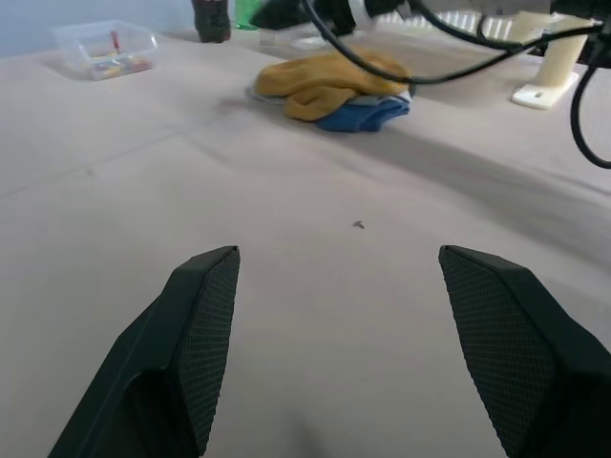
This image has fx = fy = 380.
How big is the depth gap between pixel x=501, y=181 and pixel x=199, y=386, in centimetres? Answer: 22.6 cm
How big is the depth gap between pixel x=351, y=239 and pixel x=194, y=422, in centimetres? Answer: 16.7 cm
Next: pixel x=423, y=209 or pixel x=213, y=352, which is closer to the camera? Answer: pixel x=213, y=352
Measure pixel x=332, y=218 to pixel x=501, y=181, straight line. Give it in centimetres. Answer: 14.6 cm
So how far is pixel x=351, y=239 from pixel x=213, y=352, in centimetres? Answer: 16.3 cm
